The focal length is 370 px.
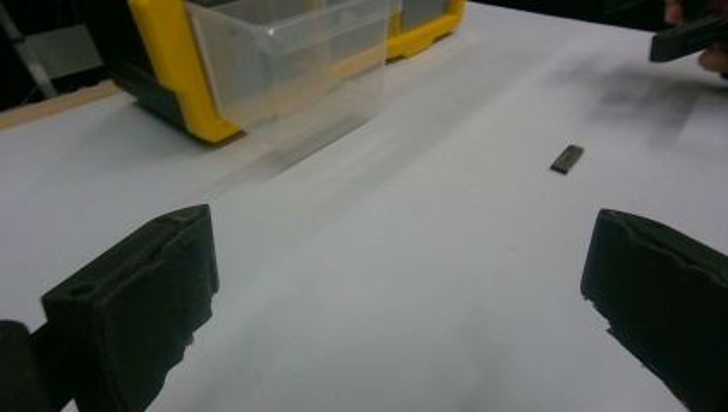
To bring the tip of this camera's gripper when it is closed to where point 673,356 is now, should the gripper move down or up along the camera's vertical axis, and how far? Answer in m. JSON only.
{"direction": "down", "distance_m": 0.020}

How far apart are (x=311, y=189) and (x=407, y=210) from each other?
0.224 feet

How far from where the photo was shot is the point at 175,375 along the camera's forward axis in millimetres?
165

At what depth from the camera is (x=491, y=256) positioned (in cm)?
21.4

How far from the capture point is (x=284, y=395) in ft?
0.520

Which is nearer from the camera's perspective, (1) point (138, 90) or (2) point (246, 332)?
(2) point (246, 332)

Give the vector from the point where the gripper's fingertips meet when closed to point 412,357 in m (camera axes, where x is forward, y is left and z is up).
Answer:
(0.056, -0.013, -0.062)

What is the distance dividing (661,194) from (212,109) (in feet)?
1.057

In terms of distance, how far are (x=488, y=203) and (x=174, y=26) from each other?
0.755ft

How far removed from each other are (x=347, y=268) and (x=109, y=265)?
15.1cm

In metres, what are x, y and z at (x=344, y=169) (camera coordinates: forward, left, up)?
(0.277, 0.015, 0.028)

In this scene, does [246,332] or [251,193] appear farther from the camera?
[251,193]

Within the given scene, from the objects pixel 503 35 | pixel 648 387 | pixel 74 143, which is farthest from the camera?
pixel 503 35

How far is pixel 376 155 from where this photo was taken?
0.954ft

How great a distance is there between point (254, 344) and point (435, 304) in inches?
3.56

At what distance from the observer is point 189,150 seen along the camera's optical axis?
29.9 cm

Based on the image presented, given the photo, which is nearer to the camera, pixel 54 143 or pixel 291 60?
pixel 291 60

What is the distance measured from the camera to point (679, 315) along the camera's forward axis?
0.066 metres

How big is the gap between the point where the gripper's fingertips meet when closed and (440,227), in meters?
0.123

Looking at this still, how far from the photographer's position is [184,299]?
7.5cm

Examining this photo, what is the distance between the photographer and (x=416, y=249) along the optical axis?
21.8 centimetres

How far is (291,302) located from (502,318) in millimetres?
107

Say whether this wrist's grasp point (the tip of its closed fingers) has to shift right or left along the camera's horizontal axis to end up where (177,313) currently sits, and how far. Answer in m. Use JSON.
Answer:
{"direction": "left", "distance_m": 0.046}

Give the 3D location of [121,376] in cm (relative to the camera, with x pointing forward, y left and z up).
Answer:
(5.9, 3.9, -2.7)

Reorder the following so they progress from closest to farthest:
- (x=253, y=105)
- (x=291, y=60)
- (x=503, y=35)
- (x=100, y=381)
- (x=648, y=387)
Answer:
(x=100, y=381) → (x=648, y=387) → (x=291, y=60) → (x=253, y=105) → (x=503, y=35)

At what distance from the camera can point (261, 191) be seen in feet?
0.850

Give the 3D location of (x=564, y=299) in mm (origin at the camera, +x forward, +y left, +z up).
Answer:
(192, -103, -48)
